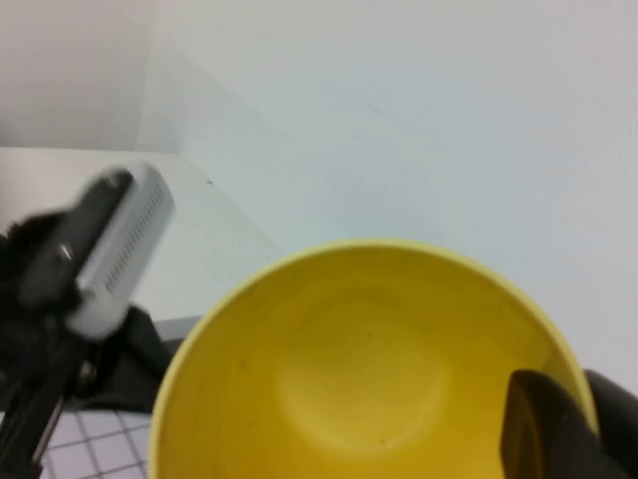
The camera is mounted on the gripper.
> Point (89, 24) is how far from the camera?
~108.1 cm
> How far from the camera would you say point (331, 136) is?
~74.4 cm
> Would you say point (151, 71) is behind point (353, 70), depth-wise, from the camera's view?
yes
> If you measured straight from point (331, 136) to point (89, 24) with a ruler, what would you get?
~59.7 cm
